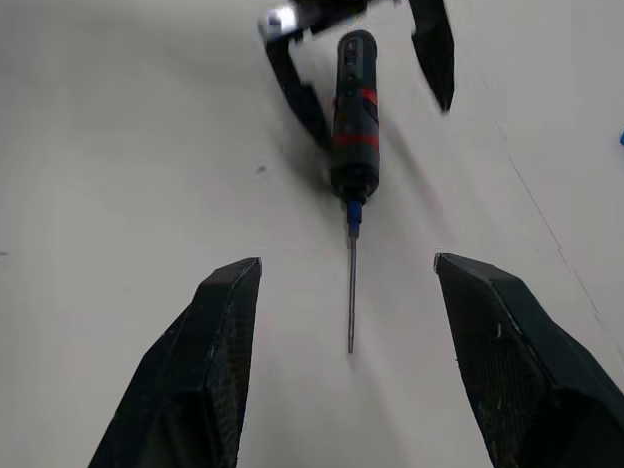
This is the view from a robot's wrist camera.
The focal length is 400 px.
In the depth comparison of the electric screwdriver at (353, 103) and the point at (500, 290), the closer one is the point at (500, 290).
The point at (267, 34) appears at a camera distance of 9 in.
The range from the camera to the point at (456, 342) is 4 in.
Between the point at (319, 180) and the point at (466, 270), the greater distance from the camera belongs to the point at (319, 180).
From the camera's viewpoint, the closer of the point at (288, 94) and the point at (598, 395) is the point at (598, 395).
